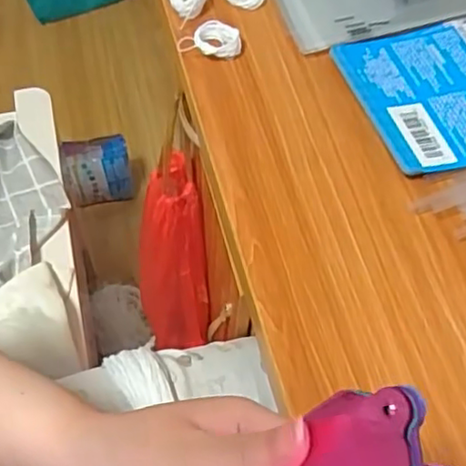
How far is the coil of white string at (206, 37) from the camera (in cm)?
44.1
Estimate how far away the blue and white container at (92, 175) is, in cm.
128.1
